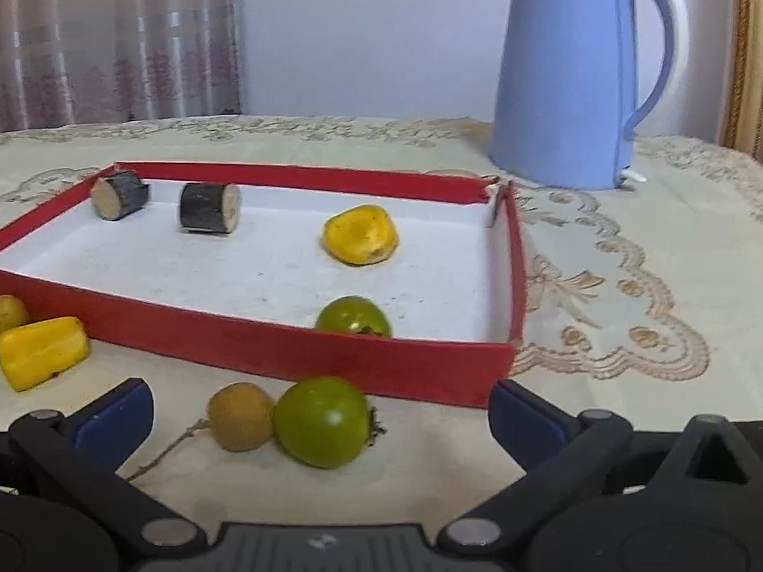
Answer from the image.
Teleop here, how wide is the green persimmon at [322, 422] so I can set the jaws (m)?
0.036 metres
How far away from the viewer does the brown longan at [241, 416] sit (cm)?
17.9 centimetres
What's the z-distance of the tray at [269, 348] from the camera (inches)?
8.4 inches
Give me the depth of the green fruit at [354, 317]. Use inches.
8.4 inches
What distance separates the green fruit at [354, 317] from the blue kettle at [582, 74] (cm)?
34.9 centimetres
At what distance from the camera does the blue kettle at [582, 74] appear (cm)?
40.7 centimetres
